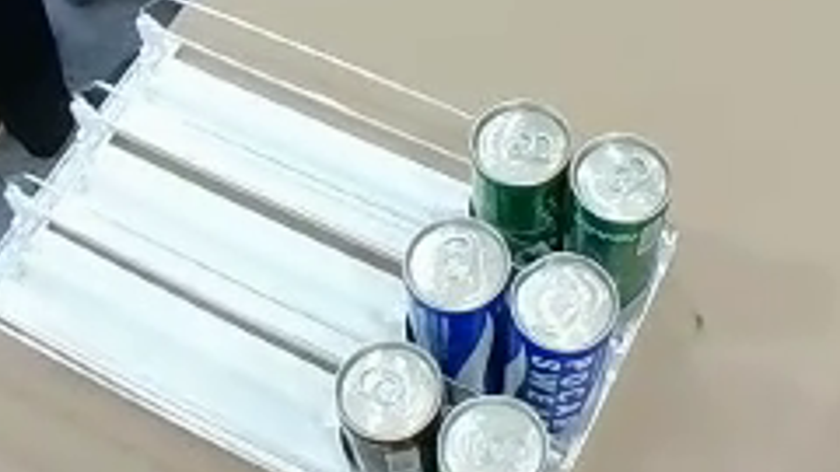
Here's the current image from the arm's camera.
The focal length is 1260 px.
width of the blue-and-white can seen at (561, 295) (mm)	45
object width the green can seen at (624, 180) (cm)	4
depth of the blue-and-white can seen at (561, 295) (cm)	59
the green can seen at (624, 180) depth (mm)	624
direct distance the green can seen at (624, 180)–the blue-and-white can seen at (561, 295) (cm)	7
